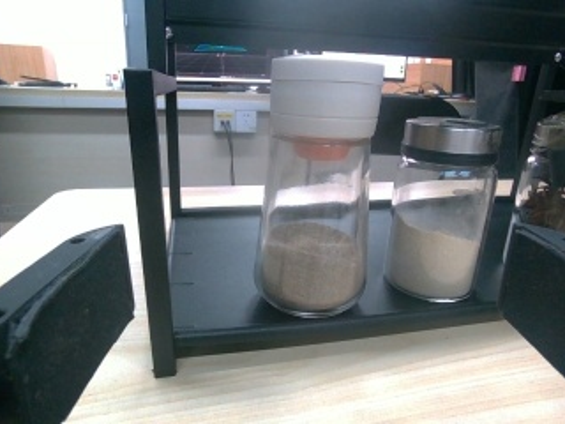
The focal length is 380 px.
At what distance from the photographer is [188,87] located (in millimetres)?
1739

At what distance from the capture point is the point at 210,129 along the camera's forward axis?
67.64 inches

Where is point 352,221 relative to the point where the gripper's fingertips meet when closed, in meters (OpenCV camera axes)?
(0.037, -0.001, 0.135)

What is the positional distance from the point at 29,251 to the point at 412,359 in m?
0.38

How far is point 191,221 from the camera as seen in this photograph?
0.45 metres

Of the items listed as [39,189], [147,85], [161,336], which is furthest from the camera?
[39,189]

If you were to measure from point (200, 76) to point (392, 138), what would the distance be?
3.929 ft

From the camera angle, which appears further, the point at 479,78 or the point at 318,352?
the point at 479,78

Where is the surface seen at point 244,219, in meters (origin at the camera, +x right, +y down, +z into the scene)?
(-0.045, 0.009, 0.457)

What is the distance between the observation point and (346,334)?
0.848 feet

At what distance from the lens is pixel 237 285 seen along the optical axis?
305mm

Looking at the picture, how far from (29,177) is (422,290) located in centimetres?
175.7

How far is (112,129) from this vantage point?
161.6cm

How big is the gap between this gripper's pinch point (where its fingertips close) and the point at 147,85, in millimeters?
101

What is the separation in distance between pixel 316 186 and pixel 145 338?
15.4 centimetres

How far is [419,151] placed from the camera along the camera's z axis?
0.917 ft

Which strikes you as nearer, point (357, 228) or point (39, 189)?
point (357, 228)

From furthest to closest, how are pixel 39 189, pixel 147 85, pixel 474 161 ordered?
1. pixel 39 189
2. pixel 474 161
3. pixel 147 85

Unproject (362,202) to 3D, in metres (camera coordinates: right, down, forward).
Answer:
(0.053, -0.006, 0.255)

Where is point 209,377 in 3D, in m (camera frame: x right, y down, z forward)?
(-0.044, 0.098, 0.227)

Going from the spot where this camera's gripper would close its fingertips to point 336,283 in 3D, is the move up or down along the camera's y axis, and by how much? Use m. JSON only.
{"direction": "down", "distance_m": 0.039}

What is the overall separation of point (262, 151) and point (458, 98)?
1.00 meters

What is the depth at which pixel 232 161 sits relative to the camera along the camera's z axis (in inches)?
70.12

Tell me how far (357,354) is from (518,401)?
0.09m

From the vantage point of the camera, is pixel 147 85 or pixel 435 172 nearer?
pixel 147 85

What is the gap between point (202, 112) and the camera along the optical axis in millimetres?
1685

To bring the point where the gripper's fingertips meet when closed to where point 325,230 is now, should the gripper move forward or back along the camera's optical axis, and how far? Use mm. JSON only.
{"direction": "forward", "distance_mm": 128}
